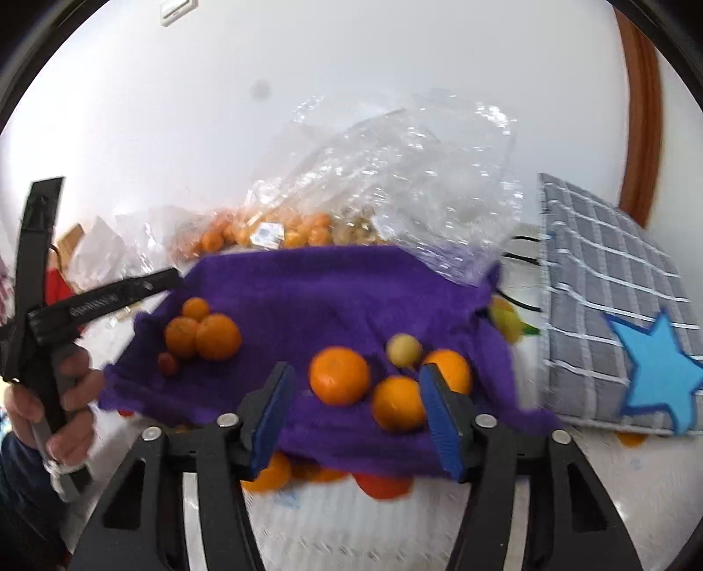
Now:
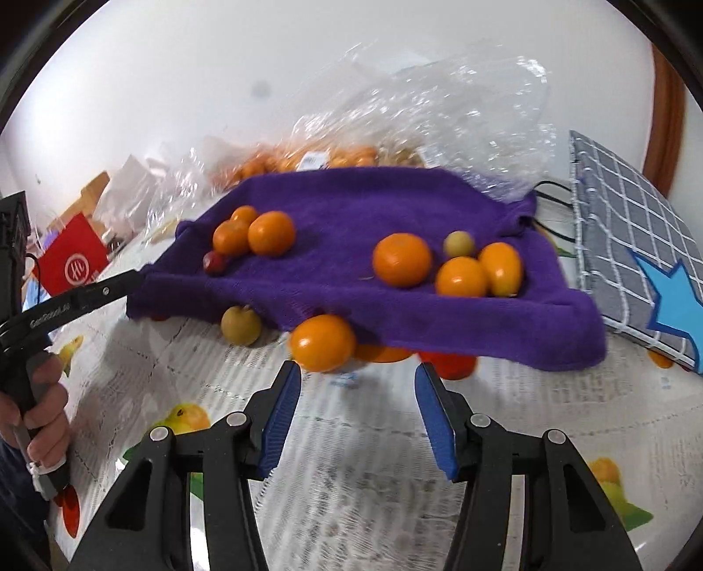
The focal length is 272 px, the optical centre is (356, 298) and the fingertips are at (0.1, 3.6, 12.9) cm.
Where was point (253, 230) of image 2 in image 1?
[200, 335]
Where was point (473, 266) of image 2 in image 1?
[411, 390]
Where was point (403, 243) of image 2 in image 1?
[340, 362]
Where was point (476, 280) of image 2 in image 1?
[413, 409]
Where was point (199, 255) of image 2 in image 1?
[154, 354]
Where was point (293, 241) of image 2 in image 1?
[238, 346]
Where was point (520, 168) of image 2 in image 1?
[480, 237]
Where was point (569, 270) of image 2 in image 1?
[533, 353]
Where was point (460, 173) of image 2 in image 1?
[415, 250]
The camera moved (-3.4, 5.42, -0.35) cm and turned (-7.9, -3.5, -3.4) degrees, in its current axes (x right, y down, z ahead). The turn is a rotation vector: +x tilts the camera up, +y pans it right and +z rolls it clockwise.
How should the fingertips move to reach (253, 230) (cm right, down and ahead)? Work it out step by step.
Match in image 1: (200, 335)
Lens distortion: too large to triangulate
Depth ≈ 21.5 cm
Right of the camera ≈ -8.8 cm
Down from the camera ≈ -5.7 cm
From the fingertips = (right, down, depth) − fingertips = (-8.8, -5.7, 21.5) − (0.1, 3.6, 12.9) = (-8.9, -9.3, 8.6) cm
Would the fingertips close on that exact spot? no
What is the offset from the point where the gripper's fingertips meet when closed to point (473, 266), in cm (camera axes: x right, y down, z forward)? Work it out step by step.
Match in image 1: (411, 390)
Lens distortion: too large to triangulate
Depth ≈ 15.6 cm
Right of the camera ≈ 7.2 cm
Down from the camera ≈ -2.0 cm
From the fingertips = (right, down, depth) − fingertips = (7.2, -2.0, 15.6) − (0.1, 3.6, 12.9) = (7.1, -5.6, 2.7) cm
Would the fingertips close on that exact spot? no
